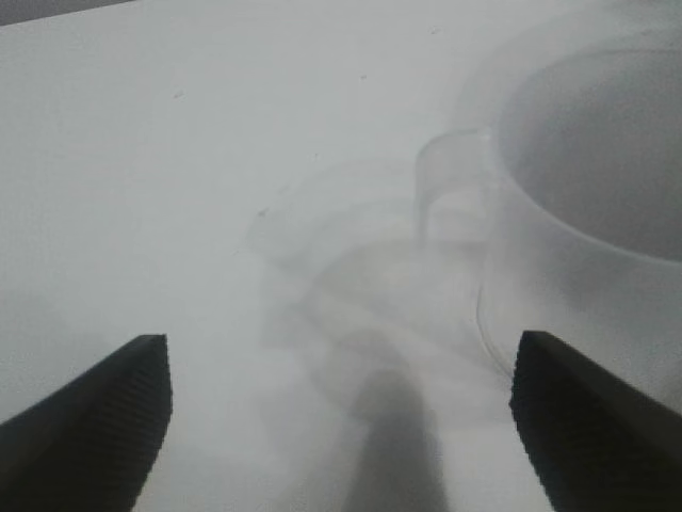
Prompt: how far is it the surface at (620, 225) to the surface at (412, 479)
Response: About 118 millimetres

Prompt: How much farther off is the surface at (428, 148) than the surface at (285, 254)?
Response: About 33 millimetres

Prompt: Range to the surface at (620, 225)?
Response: About 199 millimetres

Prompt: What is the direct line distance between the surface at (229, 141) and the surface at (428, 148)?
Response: About 92 millimetres

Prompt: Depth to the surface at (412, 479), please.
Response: About 149 millimetres

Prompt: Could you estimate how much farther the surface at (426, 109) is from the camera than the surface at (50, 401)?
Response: About 168 millimetres

